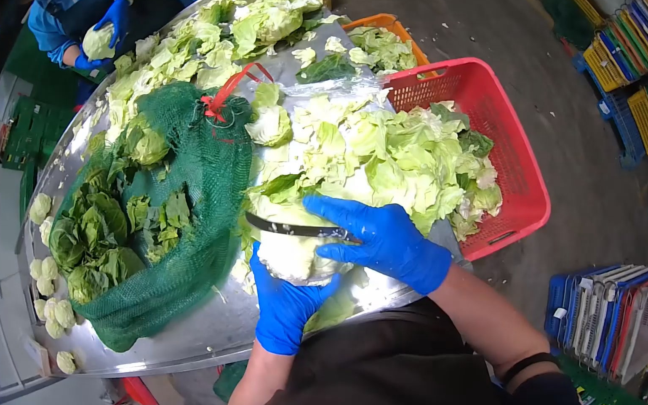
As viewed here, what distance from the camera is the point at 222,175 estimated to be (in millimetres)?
467

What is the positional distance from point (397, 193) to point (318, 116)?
0.226 m

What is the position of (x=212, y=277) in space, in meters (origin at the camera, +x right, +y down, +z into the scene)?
(-0.241, 0.156, 0.501)

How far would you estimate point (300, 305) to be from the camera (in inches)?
13.21

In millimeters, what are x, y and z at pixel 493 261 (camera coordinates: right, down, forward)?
(1023, 349, 1297)

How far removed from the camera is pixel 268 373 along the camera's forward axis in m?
0.289

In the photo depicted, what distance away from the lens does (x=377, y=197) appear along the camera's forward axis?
45.3cm

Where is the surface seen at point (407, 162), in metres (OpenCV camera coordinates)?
(0.150, -0.075, 0.452)

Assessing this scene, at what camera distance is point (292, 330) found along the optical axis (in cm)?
31.4

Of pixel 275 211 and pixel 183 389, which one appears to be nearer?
pixel 275 211

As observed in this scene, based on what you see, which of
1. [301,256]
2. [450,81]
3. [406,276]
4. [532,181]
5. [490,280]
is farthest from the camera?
[490,280]

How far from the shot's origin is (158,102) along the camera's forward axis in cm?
45.2

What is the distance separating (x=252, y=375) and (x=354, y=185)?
1.241 feet

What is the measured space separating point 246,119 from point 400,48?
993 mm

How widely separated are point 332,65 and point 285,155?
0.232 metres

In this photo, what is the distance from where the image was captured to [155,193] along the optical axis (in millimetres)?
578

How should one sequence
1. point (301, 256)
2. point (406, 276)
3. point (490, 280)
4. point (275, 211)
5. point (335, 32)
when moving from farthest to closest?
point (490, 280) > point (335, 32) > point (275, 211) > point (301, 256) > point (406, 276)

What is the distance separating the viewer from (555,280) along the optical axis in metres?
1.163

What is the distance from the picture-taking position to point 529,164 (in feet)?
2.206

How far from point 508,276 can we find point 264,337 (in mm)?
1547

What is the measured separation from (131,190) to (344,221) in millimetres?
668

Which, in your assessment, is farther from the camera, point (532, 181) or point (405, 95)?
point (405, 95)

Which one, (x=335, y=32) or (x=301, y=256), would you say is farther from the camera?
(x=335, y=32)
